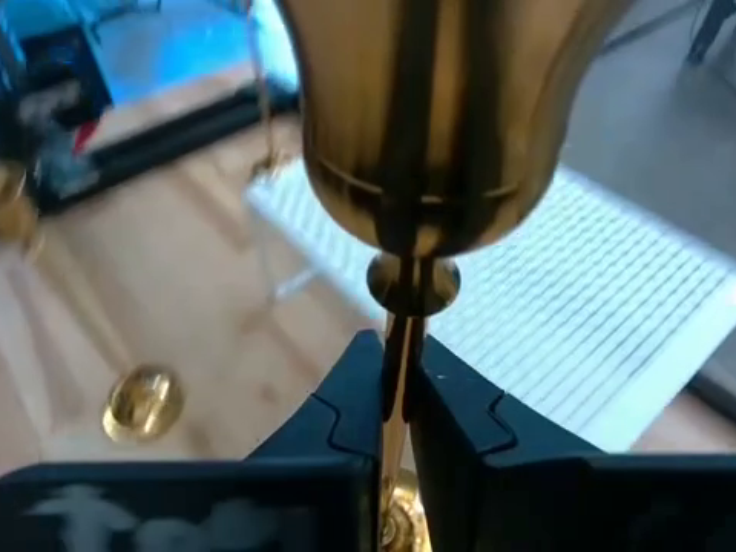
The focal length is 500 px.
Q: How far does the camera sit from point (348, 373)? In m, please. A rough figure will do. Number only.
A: 0.08
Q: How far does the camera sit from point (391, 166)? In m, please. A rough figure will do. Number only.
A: 0.07
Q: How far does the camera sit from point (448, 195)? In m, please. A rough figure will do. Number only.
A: 0.07
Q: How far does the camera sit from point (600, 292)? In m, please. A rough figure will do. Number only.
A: 0.34
